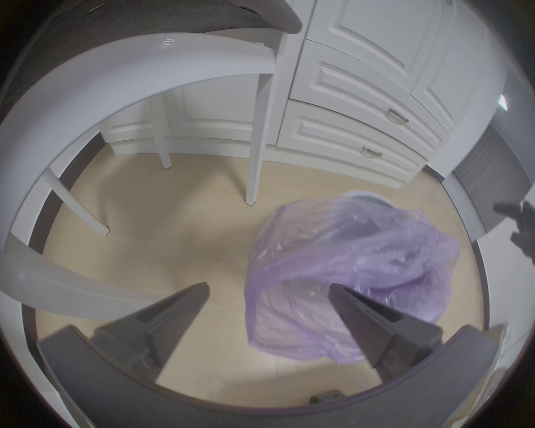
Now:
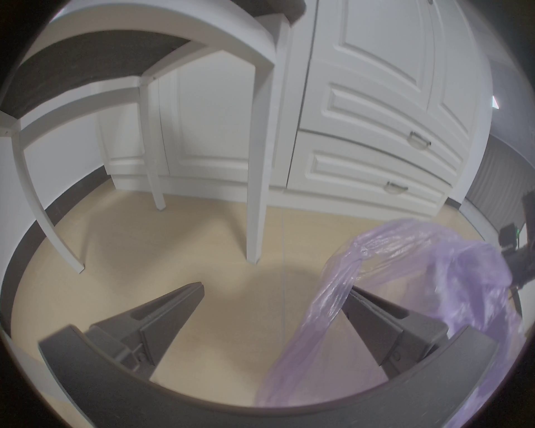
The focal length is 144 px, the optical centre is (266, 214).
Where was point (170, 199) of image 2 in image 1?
[174, 158]
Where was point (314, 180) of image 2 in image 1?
[300, 140]
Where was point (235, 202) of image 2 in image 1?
[232, 157]
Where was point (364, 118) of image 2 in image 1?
[347, 93]
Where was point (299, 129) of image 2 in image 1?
[289, 98]
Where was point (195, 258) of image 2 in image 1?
[206, 203]
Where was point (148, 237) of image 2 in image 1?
[163, 192]
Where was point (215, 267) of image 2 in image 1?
[223, 209]
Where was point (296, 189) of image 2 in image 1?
[284, 147]
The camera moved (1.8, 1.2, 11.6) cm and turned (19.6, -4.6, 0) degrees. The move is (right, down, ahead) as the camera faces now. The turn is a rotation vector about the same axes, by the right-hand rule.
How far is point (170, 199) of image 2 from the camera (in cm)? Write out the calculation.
In image 1: (174, 158)
Lens distortion: too large to triangulate
Depth: about 47.8 cm
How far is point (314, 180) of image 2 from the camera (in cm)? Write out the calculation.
In image 1: (300, 140)
Lens distortion: too large to triangulate
Depth: about 42.8 cm
